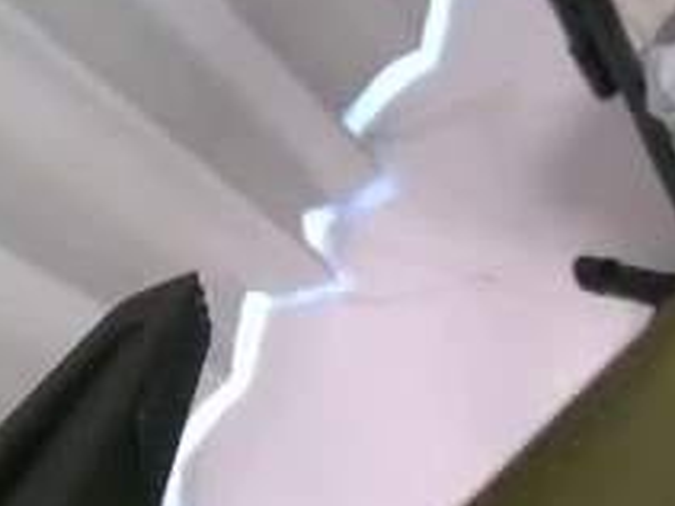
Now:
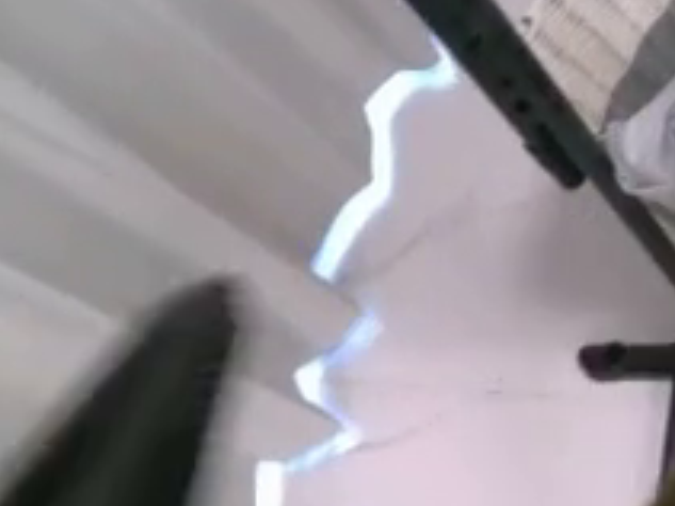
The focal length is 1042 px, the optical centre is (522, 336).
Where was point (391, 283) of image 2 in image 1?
[416, 152]
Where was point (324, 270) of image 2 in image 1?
[354, 123]
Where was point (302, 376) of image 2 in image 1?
[309, 220]
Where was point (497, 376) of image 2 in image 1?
[493, 264]
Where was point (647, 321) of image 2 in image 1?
[644, 245]
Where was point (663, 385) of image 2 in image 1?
[645, 310]
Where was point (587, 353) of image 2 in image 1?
[582, 263]
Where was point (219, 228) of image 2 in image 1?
[263, 60]
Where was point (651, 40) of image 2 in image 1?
out of view
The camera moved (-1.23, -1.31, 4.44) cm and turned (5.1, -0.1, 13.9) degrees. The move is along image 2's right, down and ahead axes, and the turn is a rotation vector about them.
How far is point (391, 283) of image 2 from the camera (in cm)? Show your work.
In image 1: (416, 152)
Lens distortion: small
With the camera's turn undone = (416, 152) rotated by (-5.1, 0.1, -13.9) degrees = (389, 276)
Shift in y = 276 − 283 = -7 px, too small to triangulate
Estimated depth ≈ 151.7 cm
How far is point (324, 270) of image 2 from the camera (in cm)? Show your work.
In image 1: (354, 123)
Lens distortion: small
With the camera's turn undone = (354, 123) rotated by (-5.1, 0.1, -13.9) degrees = (323, 263)
Shift in y = 263 − 270 = -7 px, too small to triangulate
Estimated depth ≈ 152.9 cm
